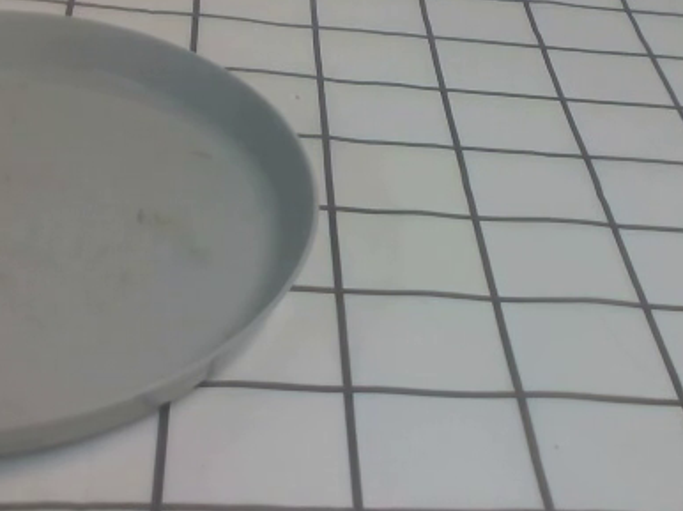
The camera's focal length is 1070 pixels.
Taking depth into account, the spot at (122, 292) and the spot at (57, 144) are 7.4 cm apart.
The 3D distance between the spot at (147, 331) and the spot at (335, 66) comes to 16.5 cm.
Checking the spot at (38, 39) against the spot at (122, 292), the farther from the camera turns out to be the spot at (38, 39).
